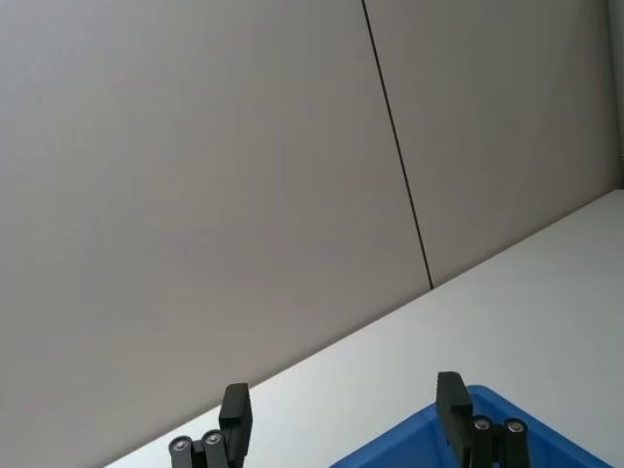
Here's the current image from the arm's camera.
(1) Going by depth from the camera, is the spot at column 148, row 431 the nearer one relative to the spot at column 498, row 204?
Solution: Yes.
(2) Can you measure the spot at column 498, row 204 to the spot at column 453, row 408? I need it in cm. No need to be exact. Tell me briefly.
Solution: About 59 centimeters.
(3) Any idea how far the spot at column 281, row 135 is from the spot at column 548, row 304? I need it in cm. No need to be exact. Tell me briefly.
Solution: Around 37 centimeters, point to point.
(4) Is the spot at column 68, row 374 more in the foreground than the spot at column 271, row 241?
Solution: Yes.
